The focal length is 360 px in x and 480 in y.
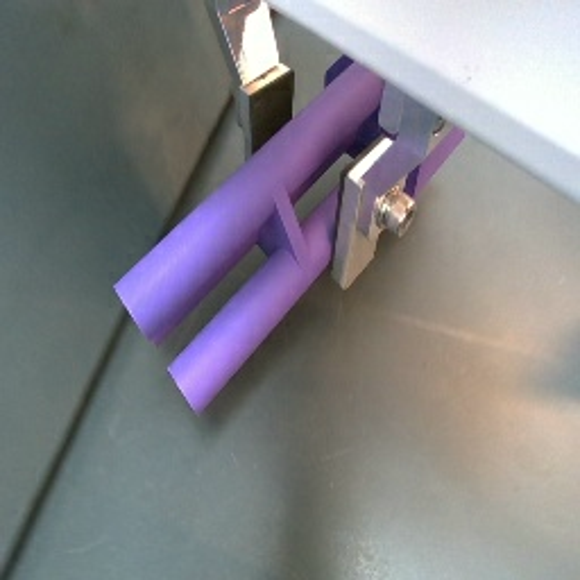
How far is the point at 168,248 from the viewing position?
0.380 ft

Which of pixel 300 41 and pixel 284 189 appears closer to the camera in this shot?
pixel 284 189

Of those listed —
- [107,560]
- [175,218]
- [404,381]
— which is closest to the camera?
[107,560]

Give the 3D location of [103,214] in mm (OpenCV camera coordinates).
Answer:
(-78, -26, 153)

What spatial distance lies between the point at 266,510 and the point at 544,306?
137 mm

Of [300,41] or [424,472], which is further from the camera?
[300,41]

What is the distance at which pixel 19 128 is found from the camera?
13.5cm

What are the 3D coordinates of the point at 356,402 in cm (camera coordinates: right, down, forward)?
(2.9, 3.3, 14.1)

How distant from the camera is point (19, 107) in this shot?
137 millimetres

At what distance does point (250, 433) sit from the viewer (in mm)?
137

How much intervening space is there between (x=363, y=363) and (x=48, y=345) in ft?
0.404

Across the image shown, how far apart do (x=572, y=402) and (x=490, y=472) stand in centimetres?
4.2

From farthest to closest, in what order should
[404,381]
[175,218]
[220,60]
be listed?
[220,60] > [175,218] > [404,381]

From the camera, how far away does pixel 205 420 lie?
140mm

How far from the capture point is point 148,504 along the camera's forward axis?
5.03 inches

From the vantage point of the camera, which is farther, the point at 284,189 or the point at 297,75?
the point at 297,75

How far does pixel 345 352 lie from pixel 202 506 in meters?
0.071

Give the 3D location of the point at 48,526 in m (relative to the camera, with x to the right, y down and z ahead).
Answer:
(-0.084, 0.063, 0.126)

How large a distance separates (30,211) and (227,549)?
119 millimetres

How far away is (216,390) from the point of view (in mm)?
123

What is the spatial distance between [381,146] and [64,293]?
126 millimetres

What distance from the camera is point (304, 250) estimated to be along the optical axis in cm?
13.3

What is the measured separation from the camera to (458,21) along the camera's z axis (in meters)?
0.062
